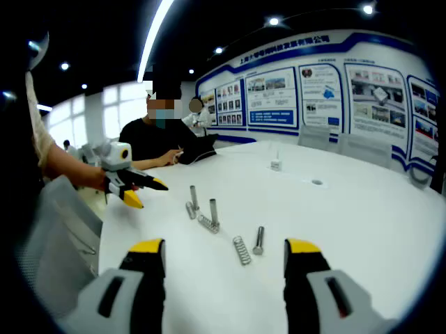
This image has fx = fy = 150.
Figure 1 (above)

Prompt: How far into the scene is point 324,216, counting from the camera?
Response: 25.1 cm.

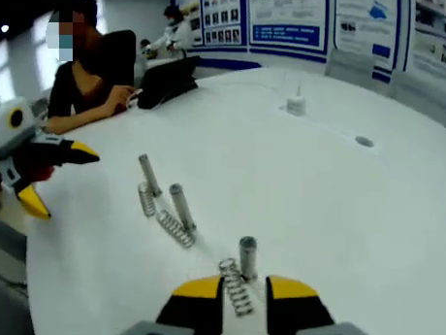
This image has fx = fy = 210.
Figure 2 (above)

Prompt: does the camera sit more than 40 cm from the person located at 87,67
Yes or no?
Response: Yes.

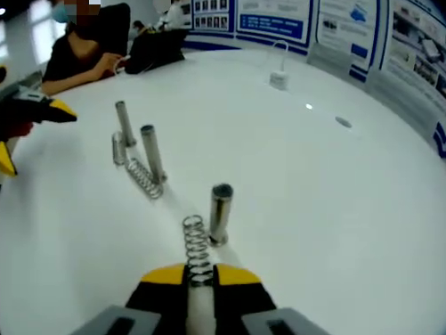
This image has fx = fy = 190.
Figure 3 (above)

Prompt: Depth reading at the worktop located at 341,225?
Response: 14.7 cm.

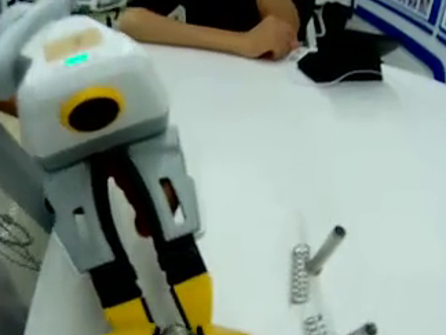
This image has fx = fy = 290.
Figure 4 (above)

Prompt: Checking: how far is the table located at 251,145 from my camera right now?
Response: 35.2 cm.

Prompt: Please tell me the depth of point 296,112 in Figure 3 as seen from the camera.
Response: 30.7 cm.

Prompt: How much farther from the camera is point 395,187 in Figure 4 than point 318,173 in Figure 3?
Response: 13.3 cm.

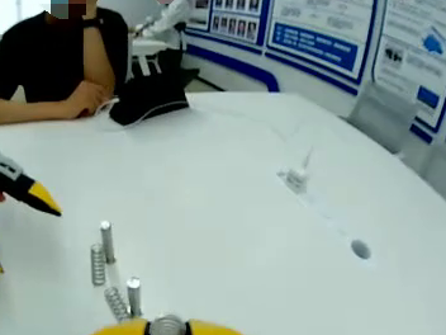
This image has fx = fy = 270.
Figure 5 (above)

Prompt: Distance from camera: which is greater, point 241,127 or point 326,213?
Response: Point 241,127.

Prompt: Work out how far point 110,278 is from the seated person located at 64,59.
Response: 65.2 cm.

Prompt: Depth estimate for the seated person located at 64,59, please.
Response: 61.5 cm.

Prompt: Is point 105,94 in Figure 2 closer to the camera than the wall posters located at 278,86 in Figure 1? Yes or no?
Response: Yes.

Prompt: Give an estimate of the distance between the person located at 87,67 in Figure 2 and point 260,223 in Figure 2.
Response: 77.7 cm.

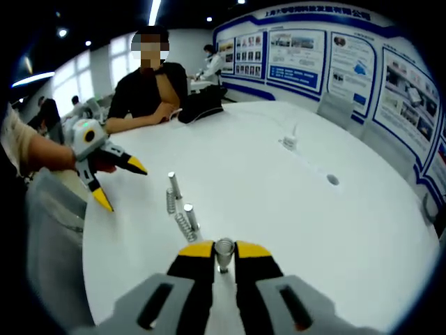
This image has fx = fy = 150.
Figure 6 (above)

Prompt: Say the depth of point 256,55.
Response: 219.0 cm.

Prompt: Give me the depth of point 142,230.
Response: 20.8 cm.

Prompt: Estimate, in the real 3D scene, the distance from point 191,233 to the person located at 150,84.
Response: 73.1 cm.

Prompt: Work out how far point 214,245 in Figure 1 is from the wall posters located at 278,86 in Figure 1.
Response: 255.6 cm.

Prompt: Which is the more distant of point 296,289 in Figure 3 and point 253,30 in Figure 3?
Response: Point 253,30 in Figure 3.

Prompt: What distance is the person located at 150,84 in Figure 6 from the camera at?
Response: 57.8 cm.

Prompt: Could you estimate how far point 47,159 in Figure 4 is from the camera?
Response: 12.4 cm.

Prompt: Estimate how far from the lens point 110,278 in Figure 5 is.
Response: 25.6 cm.

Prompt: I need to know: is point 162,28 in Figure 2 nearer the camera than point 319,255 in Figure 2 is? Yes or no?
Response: No.

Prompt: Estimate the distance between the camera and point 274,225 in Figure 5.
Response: 38.8 cm.

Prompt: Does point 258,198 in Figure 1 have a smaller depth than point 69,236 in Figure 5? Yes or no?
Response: No.

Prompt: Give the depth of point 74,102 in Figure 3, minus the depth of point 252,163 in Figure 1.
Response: -29.3 cm.

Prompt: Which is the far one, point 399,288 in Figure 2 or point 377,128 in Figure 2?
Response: Point 377,128 in Figure 2.

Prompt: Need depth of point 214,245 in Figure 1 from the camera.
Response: 22.0 cm.

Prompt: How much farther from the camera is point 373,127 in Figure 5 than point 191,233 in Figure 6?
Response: 143.3 cm.

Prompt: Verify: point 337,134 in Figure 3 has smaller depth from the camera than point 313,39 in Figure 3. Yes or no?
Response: Yes.

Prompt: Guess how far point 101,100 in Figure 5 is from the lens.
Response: 61.8 cm.

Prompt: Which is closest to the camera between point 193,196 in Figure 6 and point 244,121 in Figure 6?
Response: Point 193,196 in Figure 6.

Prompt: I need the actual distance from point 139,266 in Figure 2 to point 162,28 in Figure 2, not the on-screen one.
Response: 485.3 cm.

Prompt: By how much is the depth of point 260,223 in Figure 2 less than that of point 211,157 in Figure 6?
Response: 16.9 cm.

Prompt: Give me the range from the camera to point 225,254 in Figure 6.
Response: 11.2 cm.

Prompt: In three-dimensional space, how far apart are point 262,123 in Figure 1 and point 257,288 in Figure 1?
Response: 277.2 cm.

